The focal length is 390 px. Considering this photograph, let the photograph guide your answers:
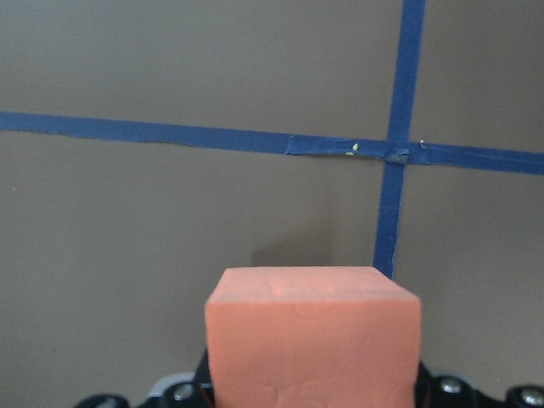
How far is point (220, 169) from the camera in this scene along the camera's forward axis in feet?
0.616

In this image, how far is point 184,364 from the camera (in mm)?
191

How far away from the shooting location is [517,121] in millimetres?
178

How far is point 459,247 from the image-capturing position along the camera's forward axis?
0.594 feet

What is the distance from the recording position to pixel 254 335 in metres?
0.123

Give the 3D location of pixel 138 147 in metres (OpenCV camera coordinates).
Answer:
(-0.065, -0.028, 0.190)

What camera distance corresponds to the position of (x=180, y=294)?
0.624 ft

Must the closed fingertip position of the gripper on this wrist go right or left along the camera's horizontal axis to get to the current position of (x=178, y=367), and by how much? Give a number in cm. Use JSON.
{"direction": "left", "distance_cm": 5.8}

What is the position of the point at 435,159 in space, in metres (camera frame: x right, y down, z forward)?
(0.075, -0.021, 0.181)

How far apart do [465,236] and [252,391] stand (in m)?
0.119

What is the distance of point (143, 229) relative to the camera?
19.1 cm

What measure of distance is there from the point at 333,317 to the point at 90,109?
0.151 metres

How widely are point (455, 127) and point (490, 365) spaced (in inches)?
4.35

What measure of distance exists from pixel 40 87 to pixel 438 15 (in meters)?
0.192

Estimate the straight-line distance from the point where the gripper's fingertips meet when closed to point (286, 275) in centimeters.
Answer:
3.0

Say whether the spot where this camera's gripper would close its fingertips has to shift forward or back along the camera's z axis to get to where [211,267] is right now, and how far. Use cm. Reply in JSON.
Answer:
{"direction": "forward", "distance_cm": 2.9}

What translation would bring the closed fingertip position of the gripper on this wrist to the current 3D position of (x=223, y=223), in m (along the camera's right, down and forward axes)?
(-0.036, -0.049, 0.028)

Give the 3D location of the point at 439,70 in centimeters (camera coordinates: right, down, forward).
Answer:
(7.6, -6.1, 18.0)

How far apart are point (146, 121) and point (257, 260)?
85 mm

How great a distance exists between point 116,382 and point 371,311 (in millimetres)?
139

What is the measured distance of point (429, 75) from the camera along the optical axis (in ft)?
0.591

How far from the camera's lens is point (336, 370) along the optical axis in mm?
123
